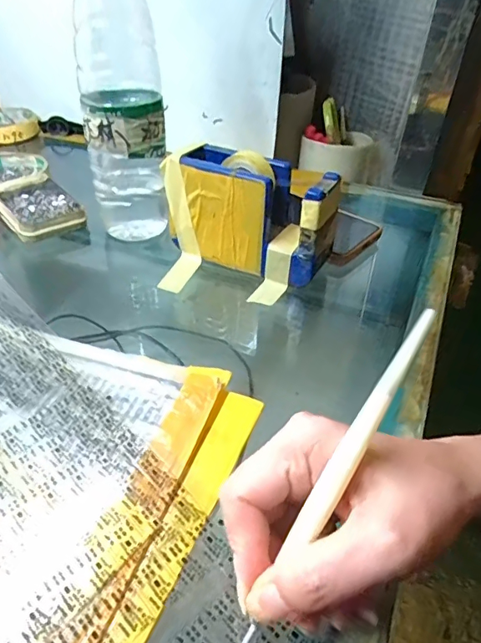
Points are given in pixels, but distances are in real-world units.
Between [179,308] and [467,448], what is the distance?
0.497 meters

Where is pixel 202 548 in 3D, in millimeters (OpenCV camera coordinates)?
(-17, 104, 218)

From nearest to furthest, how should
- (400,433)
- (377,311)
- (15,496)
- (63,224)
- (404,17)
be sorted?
(15,496) < (400,433) < (63,224) < (404,17) < (377,311)

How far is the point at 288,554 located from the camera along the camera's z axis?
0.178 m

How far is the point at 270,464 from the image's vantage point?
0.192m

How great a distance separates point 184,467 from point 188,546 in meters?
0.040

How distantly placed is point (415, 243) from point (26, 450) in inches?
18.00

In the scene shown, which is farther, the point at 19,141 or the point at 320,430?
the point at 19,141

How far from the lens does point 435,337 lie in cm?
34.7

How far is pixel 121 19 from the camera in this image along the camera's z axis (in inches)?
14.42

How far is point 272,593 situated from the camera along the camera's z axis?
0.175m

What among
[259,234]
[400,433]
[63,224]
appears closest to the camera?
[400,433]

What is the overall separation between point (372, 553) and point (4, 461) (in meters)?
0.185

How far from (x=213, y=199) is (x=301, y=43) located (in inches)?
13.39

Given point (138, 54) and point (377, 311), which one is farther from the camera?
point (377, 311)

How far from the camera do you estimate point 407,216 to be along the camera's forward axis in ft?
1.738

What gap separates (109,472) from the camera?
0.789ft

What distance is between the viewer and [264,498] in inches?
7.40

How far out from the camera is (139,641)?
0.187m

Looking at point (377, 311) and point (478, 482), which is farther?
point (377, 311)

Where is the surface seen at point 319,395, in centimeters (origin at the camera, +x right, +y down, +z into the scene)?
(8.7, 8.3, 53.1)

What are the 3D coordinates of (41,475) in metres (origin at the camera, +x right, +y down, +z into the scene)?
(-0.099, 0.077, 0.238)

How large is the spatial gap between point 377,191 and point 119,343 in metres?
0.342
